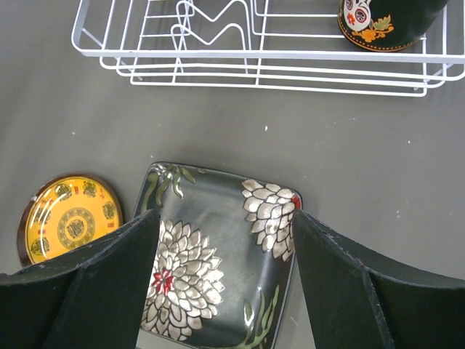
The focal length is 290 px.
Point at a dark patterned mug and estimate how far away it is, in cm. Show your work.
Location: (381, 25)
Edge pixels: (339, 25), (429, 25)
Span in pixels = 429 − 339 = 90 px
True span ≈ 9.4 cm
Distance = focal length × true span ÷ span in pixels = 290 × 9.4 ÷ 90 = 30.3 cm
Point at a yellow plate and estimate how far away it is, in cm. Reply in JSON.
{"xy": [75, 210], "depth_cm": 38.1}
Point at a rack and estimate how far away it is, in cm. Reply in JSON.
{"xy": [251, 43], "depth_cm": 38.8}
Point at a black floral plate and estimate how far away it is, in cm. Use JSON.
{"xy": [216, 294], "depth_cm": 32.5}
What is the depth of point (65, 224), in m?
0.380
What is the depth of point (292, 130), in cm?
35.7
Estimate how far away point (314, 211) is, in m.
0.335
